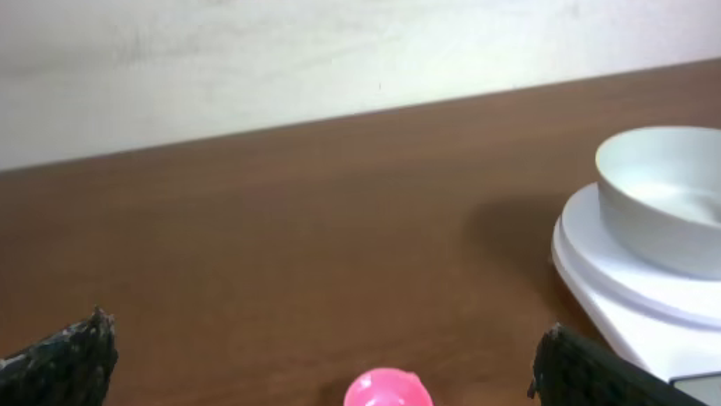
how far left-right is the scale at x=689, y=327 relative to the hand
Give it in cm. 20.0 centimetres right
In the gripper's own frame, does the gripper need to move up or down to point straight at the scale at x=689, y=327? down
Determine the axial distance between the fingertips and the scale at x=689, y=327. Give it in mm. approximately 120 millimetres
